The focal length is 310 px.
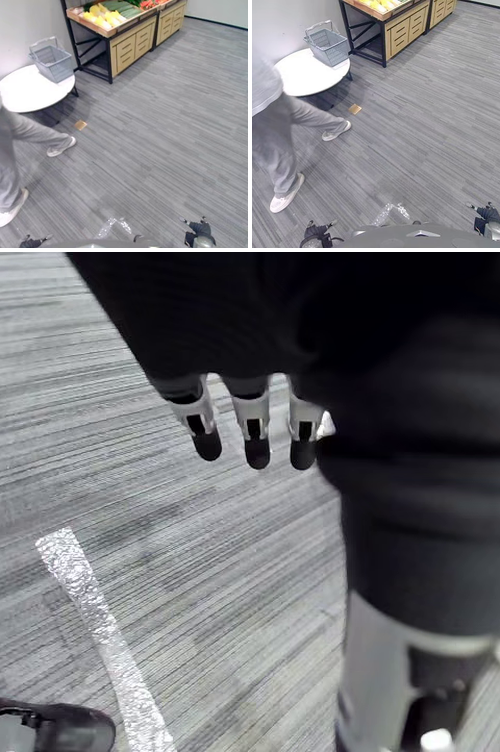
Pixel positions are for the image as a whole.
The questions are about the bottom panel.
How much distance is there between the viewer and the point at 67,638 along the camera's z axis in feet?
1.530

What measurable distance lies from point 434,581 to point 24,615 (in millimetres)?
554

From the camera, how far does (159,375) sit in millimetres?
82

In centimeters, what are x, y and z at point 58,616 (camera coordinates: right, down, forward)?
(-27.8, 16.9, 47.0)

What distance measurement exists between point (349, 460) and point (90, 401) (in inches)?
24.80

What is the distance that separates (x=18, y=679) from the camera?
438 mm

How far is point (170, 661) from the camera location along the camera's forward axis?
0.498 metres

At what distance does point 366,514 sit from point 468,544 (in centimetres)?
2.0

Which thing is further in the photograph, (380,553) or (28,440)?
(28,440)

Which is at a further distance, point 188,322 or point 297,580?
point 297,580

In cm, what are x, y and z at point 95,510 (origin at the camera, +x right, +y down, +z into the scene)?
(-24.7, 1.3, 52.2)

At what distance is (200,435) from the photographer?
16.0 centimetres

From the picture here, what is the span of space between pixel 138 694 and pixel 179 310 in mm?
546

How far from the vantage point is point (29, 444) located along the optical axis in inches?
20.71

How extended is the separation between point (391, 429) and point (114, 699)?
1.811 feet

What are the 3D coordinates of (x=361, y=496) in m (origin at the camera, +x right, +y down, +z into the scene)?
(0.024, -0.001, 0.066)

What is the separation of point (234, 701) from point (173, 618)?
0.557ft

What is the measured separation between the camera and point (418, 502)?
0.192 feet

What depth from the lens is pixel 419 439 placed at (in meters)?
0.056

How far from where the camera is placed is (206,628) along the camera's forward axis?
0.532 meters

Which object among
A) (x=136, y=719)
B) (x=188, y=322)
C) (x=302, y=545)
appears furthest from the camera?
(x=302, y=545)

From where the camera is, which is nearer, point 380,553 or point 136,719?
point 380,553

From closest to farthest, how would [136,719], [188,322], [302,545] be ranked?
1. [188,322]
2. [136,719]
3. [302,545]
